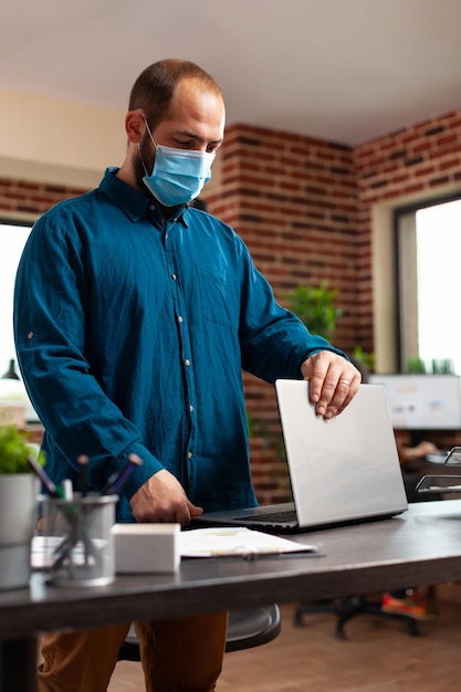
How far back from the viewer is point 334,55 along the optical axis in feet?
15.4

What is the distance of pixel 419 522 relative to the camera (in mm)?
1485

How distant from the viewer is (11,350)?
578cm

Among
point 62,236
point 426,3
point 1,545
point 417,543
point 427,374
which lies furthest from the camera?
point 427,374

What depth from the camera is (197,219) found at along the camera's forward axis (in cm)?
187

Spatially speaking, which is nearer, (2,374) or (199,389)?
(199,389)

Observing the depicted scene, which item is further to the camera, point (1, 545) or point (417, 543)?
point (417, 543)

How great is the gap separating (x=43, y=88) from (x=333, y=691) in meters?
3.71

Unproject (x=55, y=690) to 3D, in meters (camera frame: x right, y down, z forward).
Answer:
(-0.28, 0.55, 1.42)

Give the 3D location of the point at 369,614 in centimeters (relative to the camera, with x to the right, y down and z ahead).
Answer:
(73, 141, 467)

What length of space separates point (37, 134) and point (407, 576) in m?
4.76

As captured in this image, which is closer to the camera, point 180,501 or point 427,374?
point 180,501

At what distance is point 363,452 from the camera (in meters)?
1.50

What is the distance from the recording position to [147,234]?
1.71m

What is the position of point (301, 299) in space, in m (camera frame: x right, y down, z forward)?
(0.44, -0.29, 5.55)

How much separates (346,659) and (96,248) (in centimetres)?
282

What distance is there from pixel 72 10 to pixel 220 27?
0.72 metres

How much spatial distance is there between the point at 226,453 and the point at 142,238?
443 mm

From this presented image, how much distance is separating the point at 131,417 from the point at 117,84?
3956 millimetres

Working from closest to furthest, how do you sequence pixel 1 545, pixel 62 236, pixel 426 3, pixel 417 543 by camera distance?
pixel 1 545 < pixel 417 543 < pixel 62 236 < pixel 426 3

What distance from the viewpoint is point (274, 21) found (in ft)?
14.1

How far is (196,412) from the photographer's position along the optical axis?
1.67 m

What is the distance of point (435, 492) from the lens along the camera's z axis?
154 cm
